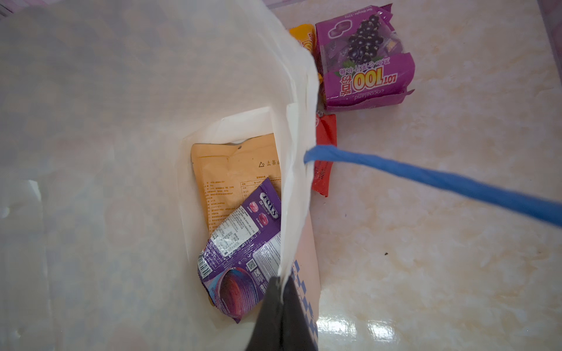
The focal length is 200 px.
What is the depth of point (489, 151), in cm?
30.1
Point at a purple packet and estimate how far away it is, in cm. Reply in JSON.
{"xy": [238, 260], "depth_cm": 27.6}
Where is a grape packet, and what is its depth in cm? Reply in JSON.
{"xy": [367, 66], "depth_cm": 30.1}
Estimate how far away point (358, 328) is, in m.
0.30
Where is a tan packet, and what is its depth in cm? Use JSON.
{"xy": [231, 168], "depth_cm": 33.8}
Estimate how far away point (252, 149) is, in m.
0.34
